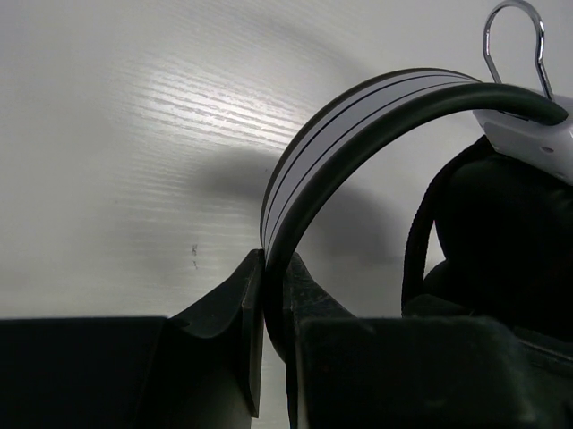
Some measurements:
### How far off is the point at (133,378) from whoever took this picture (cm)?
about 3.3 cm

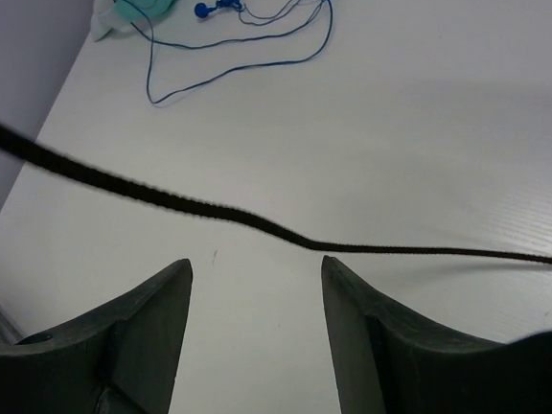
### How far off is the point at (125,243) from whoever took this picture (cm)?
about 41.3 cm

